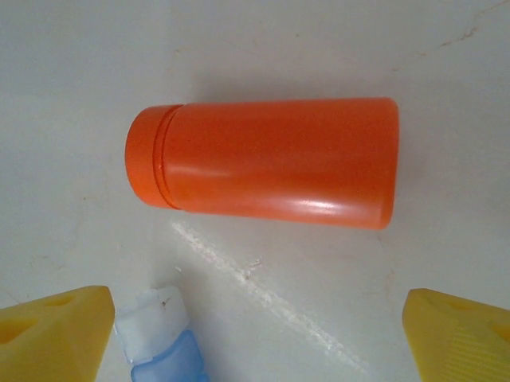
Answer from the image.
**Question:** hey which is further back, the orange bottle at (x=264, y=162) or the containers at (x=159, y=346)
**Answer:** The containers, it's more distant.

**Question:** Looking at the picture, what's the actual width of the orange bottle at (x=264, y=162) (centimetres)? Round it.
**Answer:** Somewhere near 4cm.

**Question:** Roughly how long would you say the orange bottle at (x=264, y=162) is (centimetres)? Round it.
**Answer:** I'd say 10cm.

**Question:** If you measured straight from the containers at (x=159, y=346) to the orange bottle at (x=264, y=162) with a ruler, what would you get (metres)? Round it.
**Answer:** 0.12m or so.

